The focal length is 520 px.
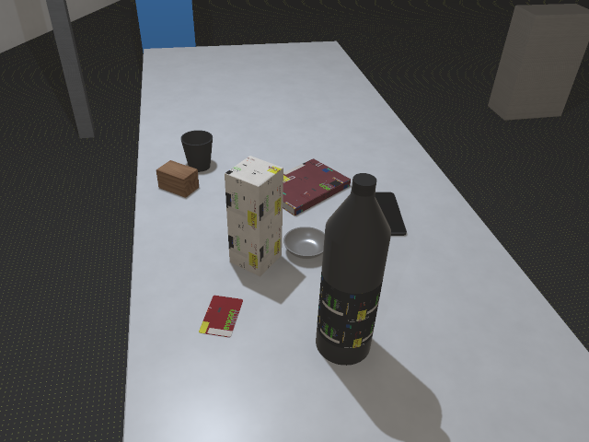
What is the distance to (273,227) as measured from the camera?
929 millimetres

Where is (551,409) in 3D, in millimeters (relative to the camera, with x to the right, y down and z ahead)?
(371, 272, 751)

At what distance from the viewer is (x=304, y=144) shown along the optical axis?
53.20 inches

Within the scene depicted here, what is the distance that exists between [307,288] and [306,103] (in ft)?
2.543

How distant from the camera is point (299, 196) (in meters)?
1.127

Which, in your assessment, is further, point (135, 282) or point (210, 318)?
point (135, 282)

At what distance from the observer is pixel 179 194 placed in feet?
3.760

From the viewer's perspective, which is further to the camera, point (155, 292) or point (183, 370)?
point (155, 292)

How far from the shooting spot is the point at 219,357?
80.6cm

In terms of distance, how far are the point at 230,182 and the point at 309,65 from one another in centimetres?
105.1

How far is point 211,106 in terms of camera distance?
1513 mm

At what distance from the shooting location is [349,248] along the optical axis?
66.2 cm

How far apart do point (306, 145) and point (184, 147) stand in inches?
12.72

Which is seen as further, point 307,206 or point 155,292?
point 307,206

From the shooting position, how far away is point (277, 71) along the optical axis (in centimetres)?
174.1

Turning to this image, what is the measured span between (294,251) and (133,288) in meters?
0.303

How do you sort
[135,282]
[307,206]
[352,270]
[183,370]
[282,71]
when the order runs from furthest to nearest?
1. [282,71]
2. [307,206]
3. [135,282]
4. [183,370]
5. [352,270]

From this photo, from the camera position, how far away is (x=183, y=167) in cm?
115.3

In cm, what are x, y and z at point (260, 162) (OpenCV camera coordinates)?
(-5.7, -10.0, 89.1)

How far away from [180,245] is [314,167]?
383 millimetres

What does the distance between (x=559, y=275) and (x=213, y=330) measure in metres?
1.623

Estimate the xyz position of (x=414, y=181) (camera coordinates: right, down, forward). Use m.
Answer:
(0.282, -0.092, 1.223)

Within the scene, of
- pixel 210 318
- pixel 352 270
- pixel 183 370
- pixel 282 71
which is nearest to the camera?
pixel 352 270
